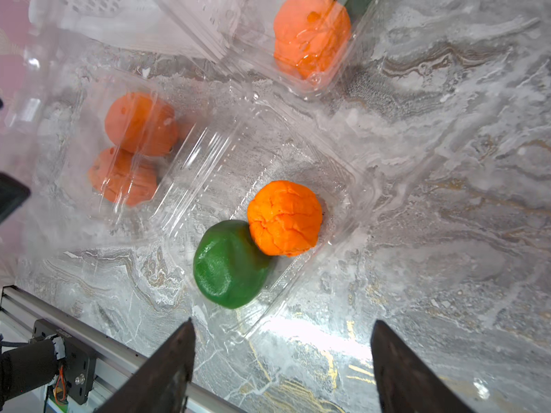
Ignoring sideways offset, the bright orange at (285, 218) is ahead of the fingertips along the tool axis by 10 cm.
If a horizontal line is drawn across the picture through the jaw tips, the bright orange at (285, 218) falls above it.
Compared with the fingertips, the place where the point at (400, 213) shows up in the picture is higher.
